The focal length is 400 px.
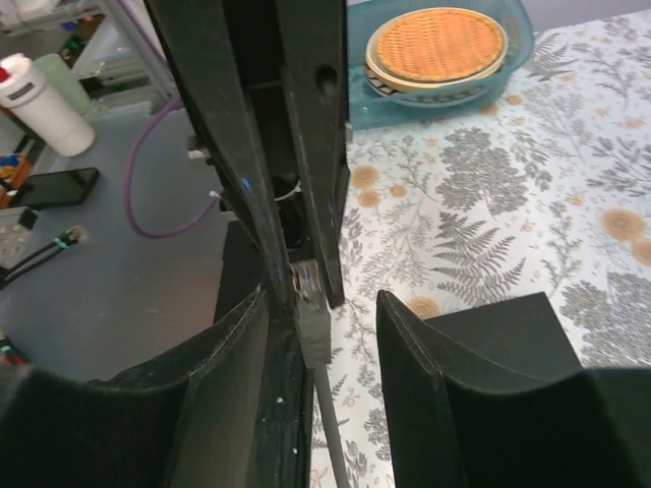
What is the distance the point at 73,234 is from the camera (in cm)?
62.0

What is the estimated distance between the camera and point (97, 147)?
0.756 m

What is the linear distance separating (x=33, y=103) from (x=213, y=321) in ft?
1.702

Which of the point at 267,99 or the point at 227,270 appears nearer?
the point at 267,99

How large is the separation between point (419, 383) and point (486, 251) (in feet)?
1.323

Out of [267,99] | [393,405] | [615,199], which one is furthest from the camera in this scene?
[615,199]

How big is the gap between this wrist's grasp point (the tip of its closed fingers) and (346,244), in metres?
0.351

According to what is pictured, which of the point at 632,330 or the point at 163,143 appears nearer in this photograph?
the point at 632,330

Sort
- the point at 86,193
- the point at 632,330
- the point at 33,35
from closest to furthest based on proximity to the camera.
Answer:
the point at 632,330 < the point at 86,193 < the point at 33,35

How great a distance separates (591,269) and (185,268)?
48.3 centimetres

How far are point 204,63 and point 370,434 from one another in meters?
0.351

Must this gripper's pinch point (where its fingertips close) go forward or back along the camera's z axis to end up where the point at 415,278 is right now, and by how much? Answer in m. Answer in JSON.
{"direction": "forward", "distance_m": 0.301}

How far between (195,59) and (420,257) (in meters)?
0.375

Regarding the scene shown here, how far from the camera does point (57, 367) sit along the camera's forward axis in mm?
506

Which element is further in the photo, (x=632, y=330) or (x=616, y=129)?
(x=616, y=129)

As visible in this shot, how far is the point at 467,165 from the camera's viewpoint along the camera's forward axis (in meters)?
0.519

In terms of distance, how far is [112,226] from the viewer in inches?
24.63

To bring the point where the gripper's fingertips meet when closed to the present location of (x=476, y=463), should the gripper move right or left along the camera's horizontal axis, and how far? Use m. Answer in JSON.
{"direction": "right", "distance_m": 0.023}

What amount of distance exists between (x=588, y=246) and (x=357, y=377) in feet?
0.923

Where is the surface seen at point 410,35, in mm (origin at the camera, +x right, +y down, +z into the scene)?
(131, -330, 614)

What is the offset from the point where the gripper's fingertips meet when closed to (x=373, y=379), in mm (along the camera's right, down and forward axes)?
(50, 113, 254)

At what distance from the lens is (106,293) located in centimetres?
55.3

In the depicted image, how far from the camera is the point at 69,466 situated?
4.0 centimetres

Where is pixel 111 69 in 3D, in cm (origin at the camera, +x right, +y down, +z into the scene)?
(-47.5, -39.7, 87.6)

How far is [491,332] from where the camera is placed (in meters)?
0.375

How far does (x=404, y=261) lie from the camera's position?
1.527 feet

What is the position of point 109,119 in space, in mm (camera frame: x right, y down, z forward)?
(-437, -260, 799)
